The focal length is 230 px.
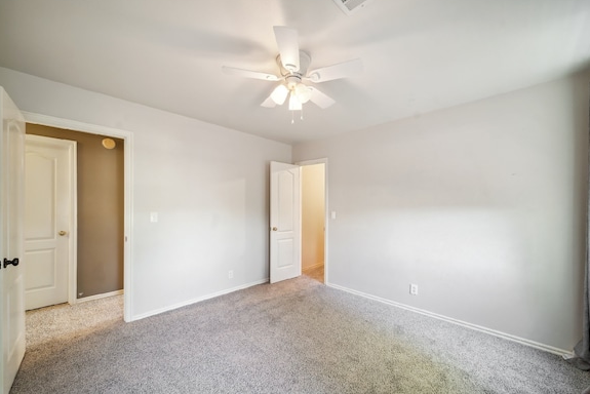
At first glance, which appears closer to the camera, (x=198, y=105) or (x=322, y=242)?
(x=198, y=105)

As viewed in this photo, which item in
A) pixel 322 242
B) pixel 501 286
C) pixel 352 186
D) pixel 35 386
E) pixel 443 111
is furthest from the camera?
pixel 322 242

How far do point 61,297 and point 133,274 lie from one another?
56.0 inches

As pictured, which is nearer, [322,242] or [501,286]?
[501,286]

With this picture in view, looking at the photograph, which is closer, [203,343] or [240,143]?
[203,343]

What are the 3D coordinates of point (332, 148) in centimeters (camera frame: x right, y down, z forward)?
(62, -78, 376)

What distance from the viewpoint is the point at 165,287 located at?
2873 mm

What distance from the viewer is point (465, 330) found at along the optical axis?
236 cm

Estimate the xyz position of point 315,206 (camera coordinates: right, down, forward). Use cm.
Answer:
(46, 23, 503)

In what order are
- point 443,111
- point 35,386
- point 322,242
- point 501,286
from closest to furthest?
point 35,386, point 501,286, point 443,111, point 322,242

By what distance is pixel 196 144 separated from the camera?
3.19 metres

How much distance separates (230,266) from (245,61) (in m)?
2.76

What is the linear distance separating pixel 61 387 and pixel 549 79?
4660mm

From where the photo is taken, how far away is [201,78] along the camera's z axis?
83.6 inches

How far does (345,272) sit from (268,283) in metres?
1.30

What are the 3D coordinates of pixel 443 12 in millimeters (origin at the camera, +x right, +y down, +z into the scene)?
(877, -1078, 1372)

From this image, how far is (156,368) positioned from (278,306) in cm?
144

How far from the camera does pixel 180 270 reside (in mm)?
2998

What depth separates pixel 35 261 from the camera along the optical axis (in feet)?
9.76

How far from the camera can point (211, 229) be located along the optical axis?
10.9 ft

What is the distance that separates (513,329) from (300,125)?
3.31 metres

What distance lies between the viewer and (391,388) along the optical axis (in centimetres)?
161

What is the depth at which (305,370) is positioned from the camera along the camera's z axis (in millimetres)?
1790
